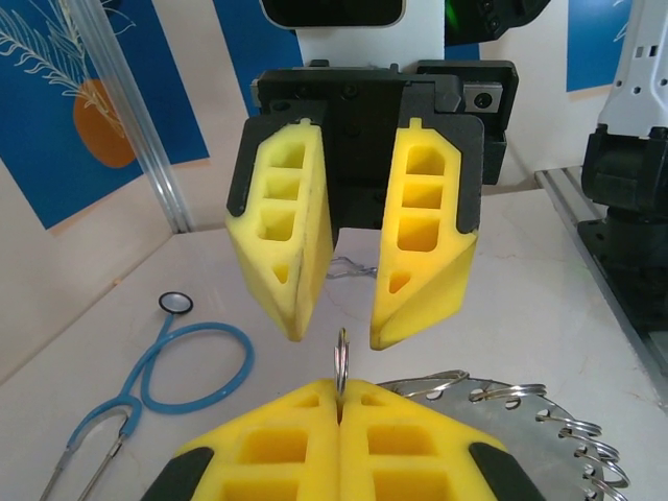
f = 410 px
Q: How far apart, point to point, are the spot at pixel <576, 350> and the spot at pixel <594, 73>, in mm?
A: 479 millimetres.
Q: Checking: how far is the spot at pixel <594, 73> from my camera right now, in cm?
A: 61.7 centimetres.
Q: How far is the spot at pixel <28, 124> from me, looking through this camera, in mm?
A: 623 millimetres.
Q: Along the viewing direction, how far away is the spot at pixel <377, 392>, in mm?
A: 83 millimetres.
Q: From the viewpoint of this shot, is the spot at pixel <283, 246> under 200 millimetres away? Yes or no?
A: Yes.
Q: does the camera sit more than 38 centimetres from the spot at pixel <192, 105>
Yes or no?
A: Yes.
